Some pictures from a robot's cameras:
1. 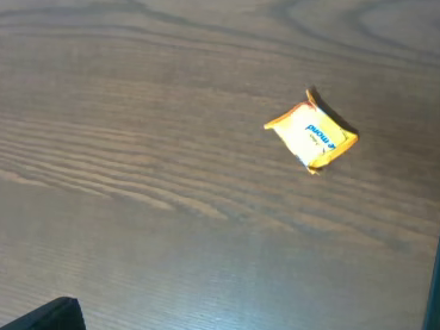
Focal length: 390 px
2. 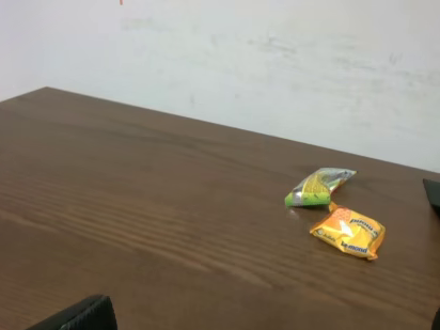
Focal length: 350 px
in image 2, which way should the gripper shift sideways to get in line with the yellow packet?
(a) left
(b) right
(b) right

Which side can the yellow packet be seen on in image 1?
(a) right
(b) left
(a) right

